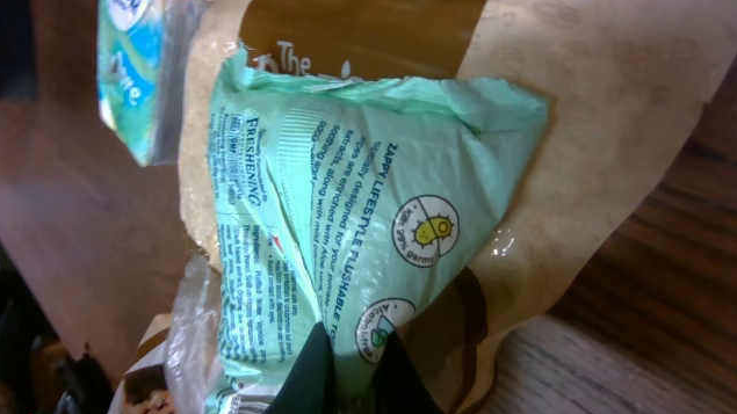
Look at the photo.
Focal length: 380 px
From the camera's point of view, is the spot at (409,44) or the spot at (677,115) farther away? The spot at (409,44)
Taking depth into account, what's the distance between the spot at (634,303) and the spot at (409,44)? 8 centimetres
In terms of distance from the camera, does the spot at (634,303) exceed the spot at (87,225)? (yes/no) No
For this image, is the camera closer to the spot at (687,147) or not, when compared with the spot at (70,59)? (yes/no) Yes
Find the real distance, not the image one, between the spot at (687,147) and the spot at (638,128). 1 centimetre
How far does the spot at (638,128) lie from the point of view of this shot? 8 centimetres
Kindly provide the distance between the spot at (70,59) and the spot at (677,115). 33 centimetres
